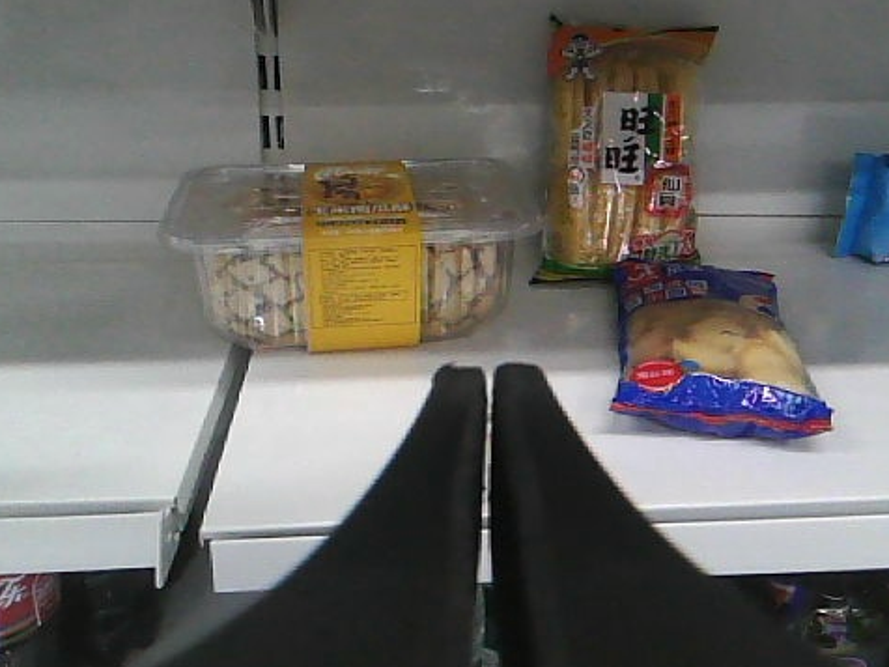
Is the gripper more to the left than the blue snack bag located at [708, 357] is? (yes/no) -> yes
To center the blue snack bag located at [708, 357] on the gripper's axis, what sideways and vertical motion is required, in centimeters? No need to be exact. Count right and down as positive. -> (13, 21)
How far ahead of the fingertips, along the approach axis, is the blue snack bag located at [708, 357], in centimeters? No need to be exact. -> 37
